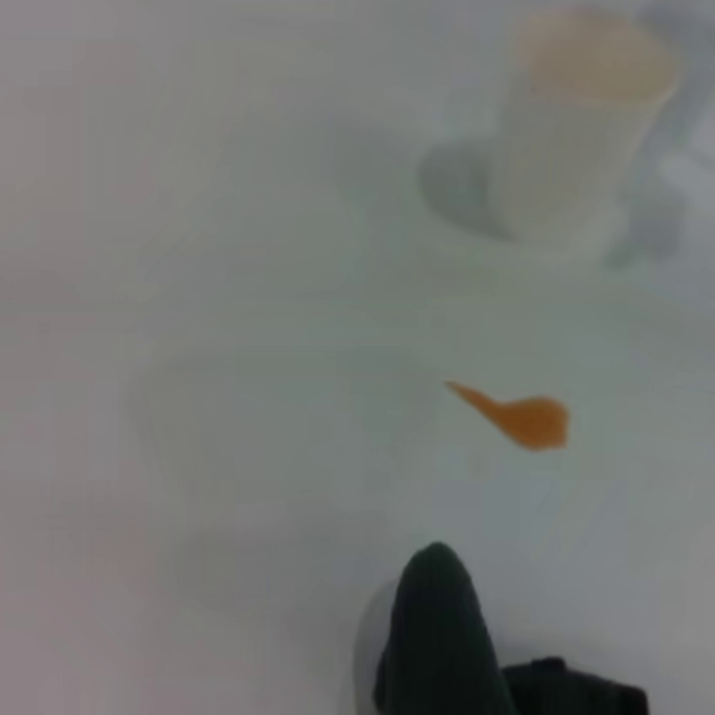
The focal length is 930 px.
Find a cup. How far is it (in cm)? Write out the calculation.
Pixel: (594, 76)
Opposite edges: (502, 114), (640, 142)
Size in the image = sqrt((640 - 502)^2 + (142 - 114)^2) = 141 px
Real size: about 5.6 cm
Depth = focal length * real size / size in the image = 930 * 5.6 / 141 = 36.9 cm
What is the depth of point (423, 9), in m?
0.523
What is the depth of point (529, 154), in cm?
37.1
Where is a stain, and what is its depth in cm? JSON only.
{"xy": [532, 422], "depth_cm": 33.9}
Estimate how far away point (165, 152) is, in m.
0.403
